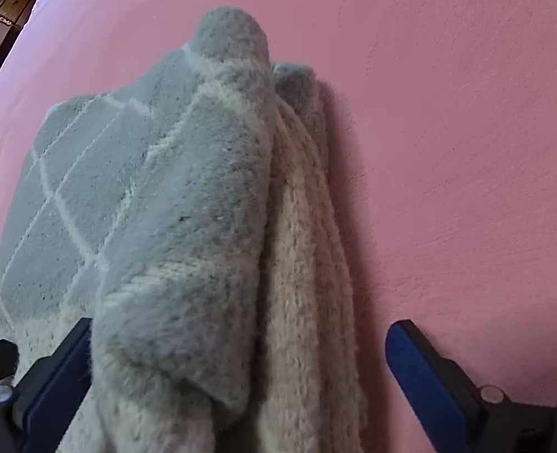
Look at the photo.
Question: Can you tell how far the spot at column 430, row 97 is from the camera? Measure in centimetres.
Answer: Approximately 12.5 centimetres

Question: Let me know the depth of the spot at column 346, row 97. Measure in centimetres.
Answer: Approximately 14.2 centimetres

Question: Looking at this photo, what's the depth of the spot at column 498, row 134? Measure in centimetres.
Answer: Approximately 10.8 centimetres

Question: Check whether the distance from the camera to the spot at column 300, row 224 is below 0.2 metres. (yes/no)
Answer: Yes

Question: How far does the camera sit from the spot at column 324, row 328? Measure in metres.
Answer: Approximately 0.101 metres

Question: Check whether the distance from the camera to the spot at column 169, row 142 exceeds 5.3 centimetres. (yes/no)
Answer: Yes

